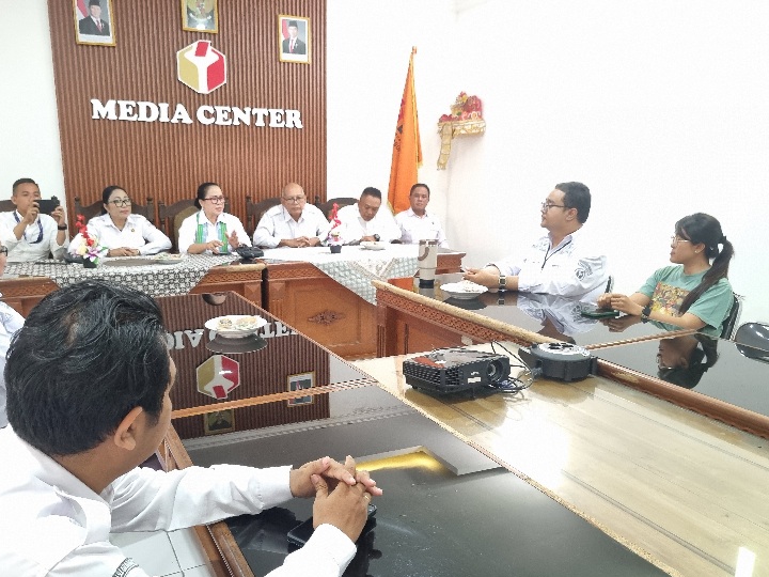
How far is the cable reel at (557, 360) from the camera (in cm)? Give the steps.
Edge pixels: (518, 354), (597, 368)
Real size ≈ 27.6 cm
Size in pixels = sqrt((597 - 518)^2 + (368 - 354)^2) = 80 px
Focal length ≈ 640 px
Depth = focal length * real size / size in pixels = 640 * 27.6 / 80 = 220.8 cm
